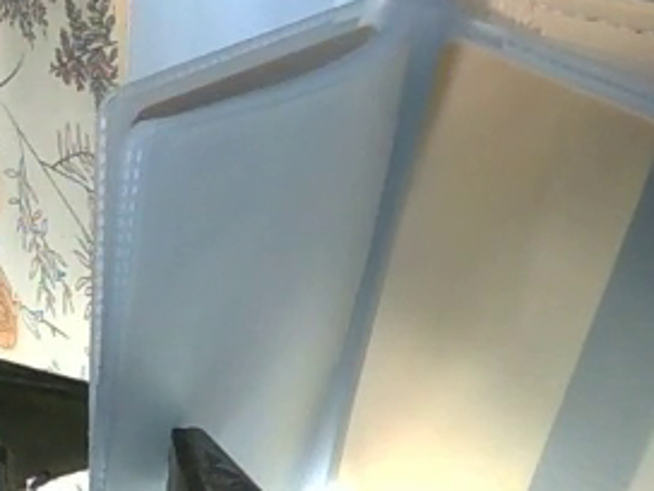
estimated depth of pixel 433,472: 18.7 cm
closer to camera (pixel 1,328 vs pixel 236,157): pixel 236,157
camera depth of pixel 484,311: 17.2 cm
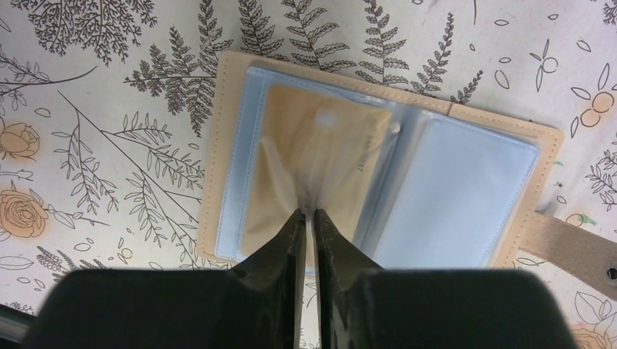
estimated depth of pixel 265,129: 14.4 cm
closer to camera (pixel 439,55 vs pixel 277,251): pixel 277,251
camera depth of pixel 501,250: 16.0 cm
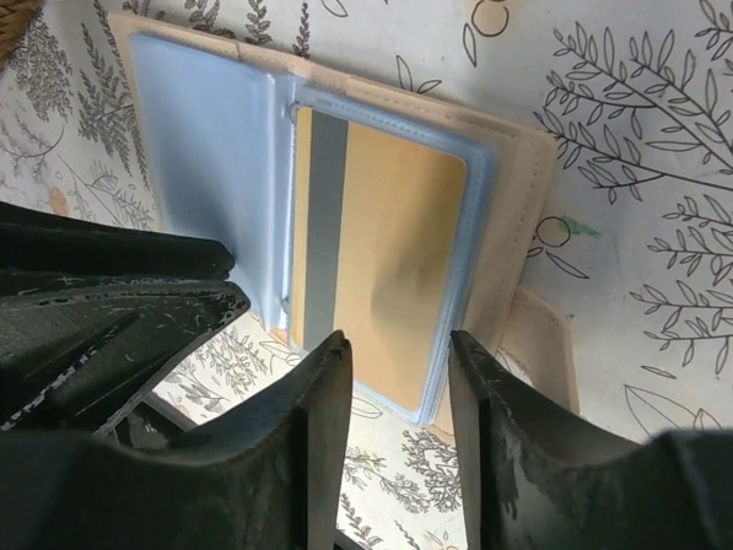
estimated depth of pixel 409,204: 14.1 cm
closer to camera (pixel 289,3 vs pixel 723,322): pixel 723,322
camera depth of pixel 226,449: 7.1 cm
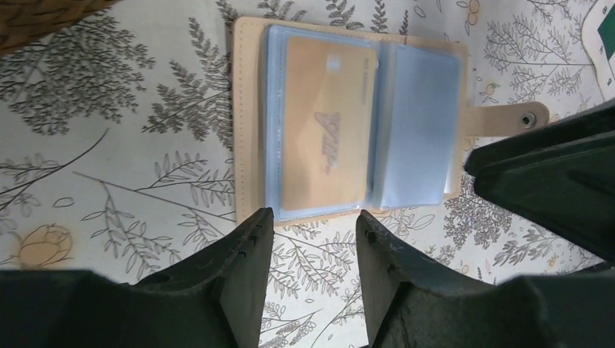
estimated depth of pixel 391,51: 19.2 cm
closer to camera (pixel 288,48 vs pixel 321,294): pixel 288,48
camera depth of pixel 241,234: 10.9 cm
